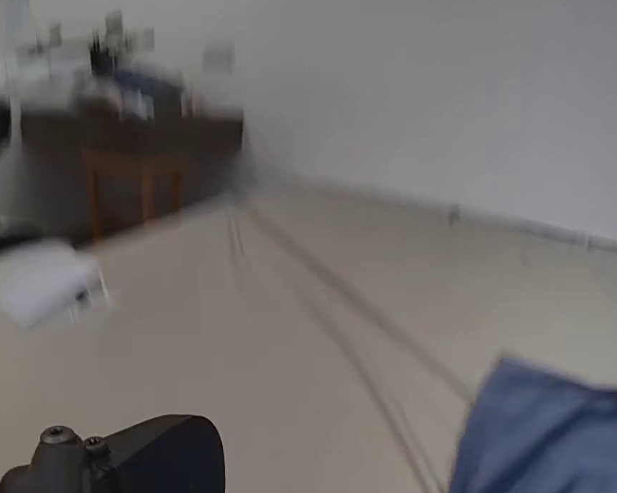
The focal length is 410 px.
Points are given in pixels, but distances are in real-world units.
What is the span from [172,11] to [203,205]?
96.7 centimetres

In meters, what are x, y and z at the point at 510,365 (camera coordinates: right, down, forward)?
(0.309, 0.197, 0.571)

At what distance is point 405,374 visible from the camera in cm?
56.3

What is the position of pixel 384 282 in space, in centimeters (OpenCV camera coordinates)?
(15.7, 7.7, 84.5)

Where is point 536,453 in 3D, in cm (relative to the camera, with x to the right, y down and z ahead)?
(25.0, 25.6, 39.1)

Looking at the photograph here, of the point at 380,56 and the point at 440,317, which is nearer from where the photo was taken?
the point at 440,317

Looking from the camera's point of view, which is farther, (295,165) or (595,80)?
(295,165)

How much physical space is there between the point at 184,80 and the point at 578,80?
1.722 metres

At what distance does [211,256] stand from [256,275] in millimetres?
134

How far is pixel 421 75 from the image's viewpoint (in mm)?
1370

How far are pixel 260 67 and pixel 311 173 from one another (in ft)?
1.685

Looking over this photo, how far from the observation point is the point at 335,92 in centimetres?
153.8

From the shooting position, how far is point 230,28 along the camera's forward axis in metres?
1.665

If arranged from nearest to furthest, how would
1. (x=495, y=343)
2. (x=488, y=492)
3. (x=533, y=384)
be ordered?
(x=488, y=492) → (x=533, y=384) → (x=495, y=343)

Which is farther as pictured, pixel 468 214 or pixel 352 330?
pixel 468 214

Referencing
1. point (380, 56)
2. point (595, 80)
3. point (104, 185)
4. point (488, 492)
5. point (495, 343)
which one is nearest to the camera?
point (488, 492)

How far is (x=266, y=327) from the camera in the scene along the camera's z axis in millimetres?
671

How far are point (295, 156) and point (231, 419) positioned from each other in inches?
53.18

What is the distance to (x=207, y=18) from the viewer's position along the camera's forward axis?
1.706 meters

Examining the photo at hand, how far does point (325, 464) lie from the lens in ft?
1.367

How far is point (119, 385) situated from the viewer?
0.511 meters

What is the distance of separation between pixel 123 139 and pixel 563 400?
1.420 metres

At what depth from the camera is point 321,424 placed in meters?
0.475
